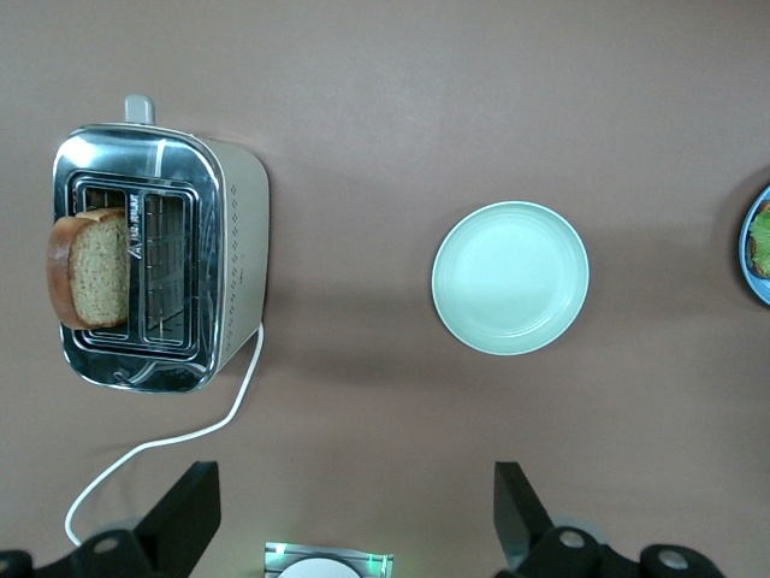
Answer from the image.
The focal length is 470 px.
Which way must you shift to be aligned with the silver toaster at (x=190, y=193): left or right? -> Left.
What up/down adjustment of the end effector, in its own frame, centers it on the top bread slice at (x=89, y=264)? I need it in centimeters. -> Up 7 centimeters.
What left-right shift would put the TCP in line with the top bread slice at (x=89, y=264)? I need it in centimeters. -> Left 25 centimeters.
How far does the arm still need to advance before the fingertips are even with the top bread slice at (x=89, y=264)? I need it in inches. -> Around 10 inches.
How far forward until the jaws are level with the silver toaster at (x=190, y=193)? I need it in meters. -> Around 0.26 meters.
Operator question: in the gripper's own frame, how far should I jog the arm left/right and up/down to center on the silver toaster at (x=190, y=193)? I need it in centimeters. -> Left 16 centimeters, then up 13 centimeters.
